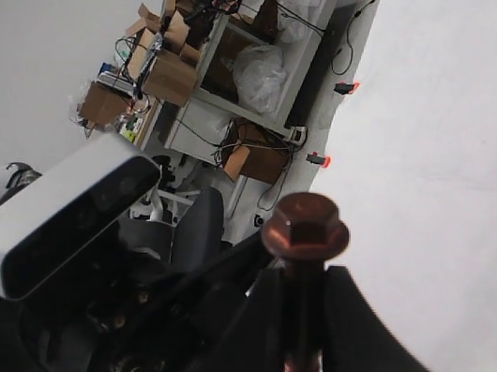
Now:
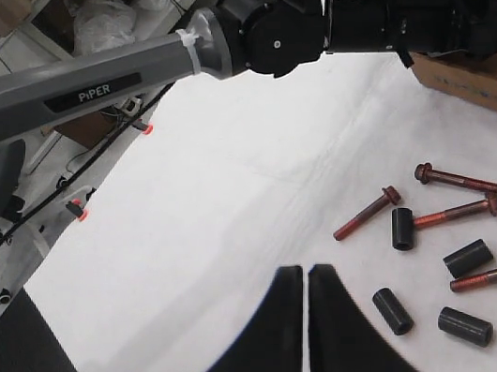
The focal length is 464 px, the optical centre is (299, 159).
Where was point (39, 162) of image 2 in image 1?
[235, 206]
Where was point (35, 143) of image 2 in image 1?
[229, 189]
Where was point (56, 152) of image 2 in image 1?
[247, 193]
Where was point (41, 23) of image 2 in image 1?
[208, 85]
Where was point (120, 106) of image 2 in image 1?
[289, 138]
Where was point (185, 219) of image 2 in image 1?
[395, 254]
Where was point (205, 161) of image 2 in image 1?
[399, 184]
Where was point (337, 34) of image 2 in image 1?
moved
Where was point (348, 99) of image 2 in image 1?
out of view
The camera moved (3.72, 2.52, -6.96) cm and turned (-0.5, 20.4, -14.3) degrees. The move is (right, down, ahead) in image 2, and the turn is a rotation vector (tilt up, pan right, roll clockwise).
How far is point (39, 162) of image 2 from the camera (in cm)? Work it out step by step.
In image 1: (235, 206)
Lens distortion: small
Without the rotation = (235, 206) rotated by (0.5, -20.4, 14.3) degrees = (41, 166)
Disparity in y = 166 - 162 = 4 px, too small to triangulate
Estimated depth ~ 284.9 cm
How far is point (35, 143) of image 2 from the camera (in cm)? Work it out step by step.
In image 1: (229, 189)
Lens distortion: small
Without the rotation = (229, 189) rotated by (0.5, -20.4, 14.3) degrees = (38, 145)
Disparity in x = 38 - 35 = 3 px, too small to triangulate
Estimated depth ~ 281.2 cm
